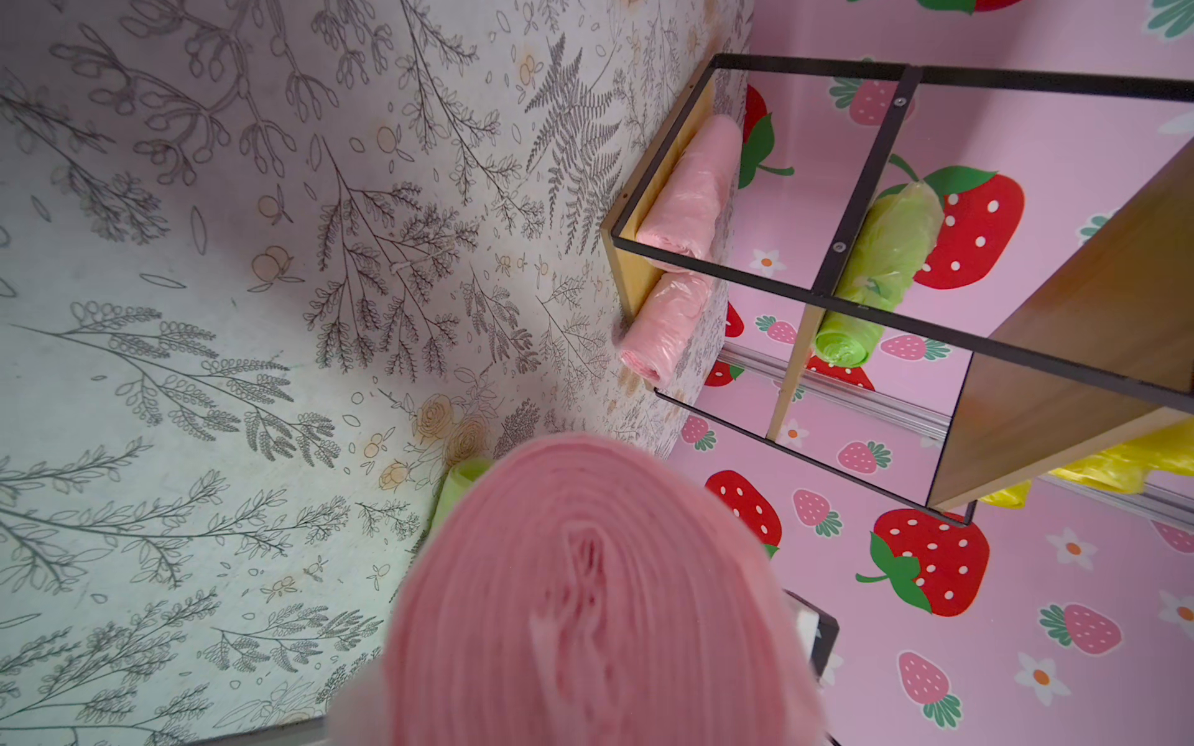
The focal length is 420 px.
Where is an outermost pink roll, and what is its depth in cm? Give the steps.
Pixel: (653, 345)
Endpoints: (639, 312), (691, 336)
Size in the image = sqrt((691 - 639)^2 + (336 - 312)^2) = 57 px
Real size ≈ 5.7 cm
Depth = focal length * real size / size in the image = 420 * 5.7 / 57 = 42.0 cm
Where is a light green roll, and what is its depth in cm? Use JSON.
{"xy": [902, 226], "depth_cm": 33.2}
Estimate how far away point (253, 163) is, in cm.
14.0
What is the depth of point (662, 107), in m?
0.352
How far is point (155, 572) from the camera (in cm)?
15.7
